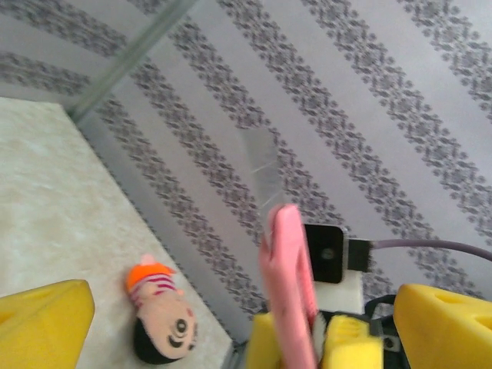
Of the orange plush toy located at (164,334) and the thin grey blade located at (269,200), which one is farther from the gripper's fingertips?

the orange plush toy

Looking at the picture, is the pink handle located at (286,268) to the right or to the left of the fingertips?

right

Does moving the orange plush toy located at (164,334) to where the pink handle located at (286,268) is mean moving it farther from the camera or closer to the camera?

closer

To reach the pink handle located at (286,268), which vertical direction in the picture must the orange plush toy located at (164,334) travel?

up

